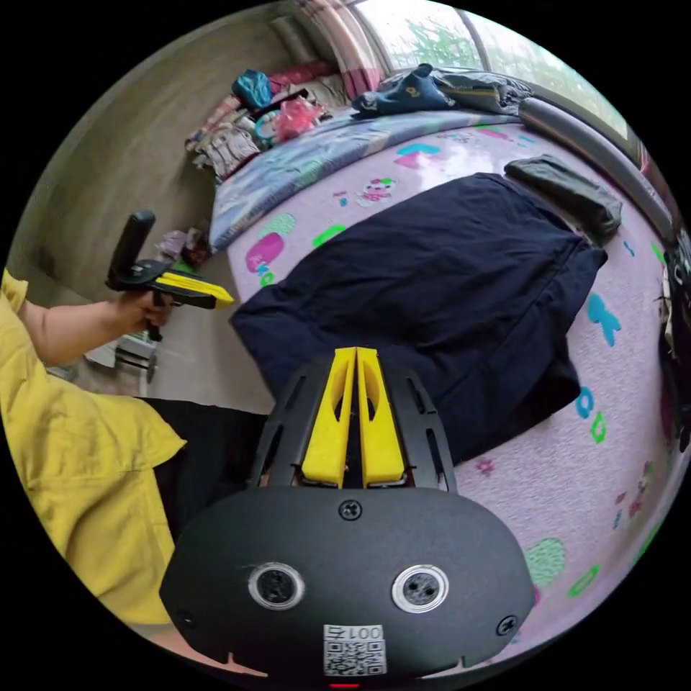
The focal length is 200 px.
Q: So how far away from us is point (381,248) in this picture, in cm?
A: 36.9cm
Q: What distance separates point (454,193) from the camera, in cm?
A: 36.2cm
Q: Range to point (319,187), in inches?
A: 22.5in
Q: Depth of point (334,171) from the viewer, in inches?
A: 22.4in
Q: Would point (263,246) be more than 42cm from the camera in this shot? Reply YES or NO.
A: YES
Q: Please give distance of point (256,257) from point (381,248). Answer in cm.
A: 40.1cm
